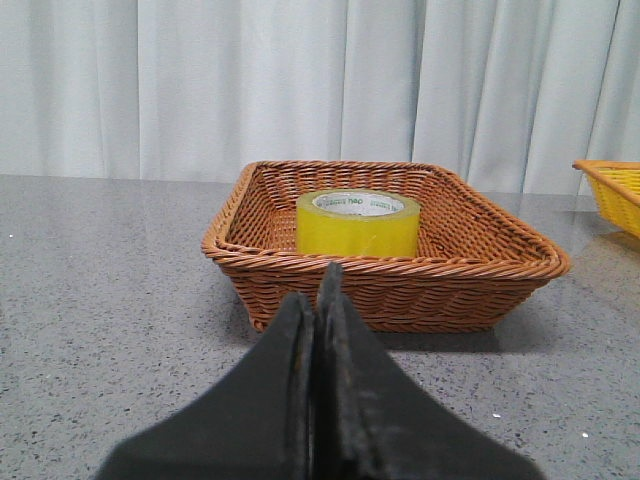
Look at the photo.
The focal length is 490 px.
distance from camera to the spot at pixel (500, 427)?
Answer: I'd estimate 26.0 cm.
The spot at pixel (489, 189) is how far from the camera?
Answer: Depth: 81.7 cm.
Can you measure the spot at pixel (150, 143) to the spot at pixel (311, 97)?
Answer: They're about 26.2 cm apart.
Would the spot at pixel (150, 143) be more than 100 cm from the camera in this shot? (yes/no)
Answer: no
